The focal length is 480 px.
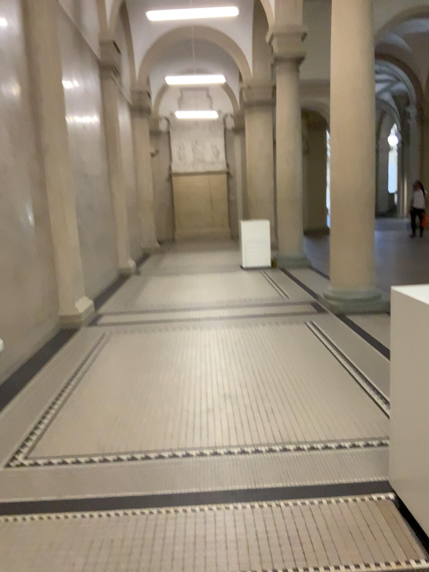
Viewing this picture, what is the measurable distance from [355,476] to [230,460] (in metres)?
0.66

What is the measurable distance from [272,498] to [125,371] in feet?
7.01

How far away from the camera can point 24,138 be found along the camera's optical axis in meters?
4.87

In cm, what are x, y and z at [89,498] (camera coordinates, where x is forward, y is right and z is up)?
(238, -62, -106)

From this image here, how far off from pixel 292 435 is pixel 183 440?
658 millimetres

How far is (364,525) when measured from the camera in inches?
81.8

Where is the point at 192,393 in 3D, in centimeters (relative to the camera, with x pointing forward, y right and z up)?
(360, -17, -82)

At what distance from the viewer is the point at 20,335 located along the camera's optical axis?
454 centimetres

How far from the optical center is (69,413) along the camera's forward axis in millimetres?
3354

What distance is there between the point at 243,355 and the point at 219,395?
0.93m

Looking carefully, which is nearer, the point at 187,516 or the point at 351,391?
the point at 187,516

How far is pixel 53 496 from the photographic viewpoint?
2.42 meters

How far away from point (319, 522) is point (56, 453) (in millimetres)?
1568

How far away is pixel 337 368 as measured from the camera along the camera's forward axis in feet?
12.9

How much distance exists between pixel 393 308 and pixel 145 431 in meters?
1.74

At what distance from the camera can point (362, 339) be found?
4633mm

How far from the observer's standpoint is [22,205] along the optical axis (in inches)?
186

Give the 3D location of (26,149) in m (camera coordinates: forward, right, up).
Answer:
(4.94, -1.94, 1.38)

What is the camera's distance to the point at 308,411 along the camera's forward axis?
10.5 ft
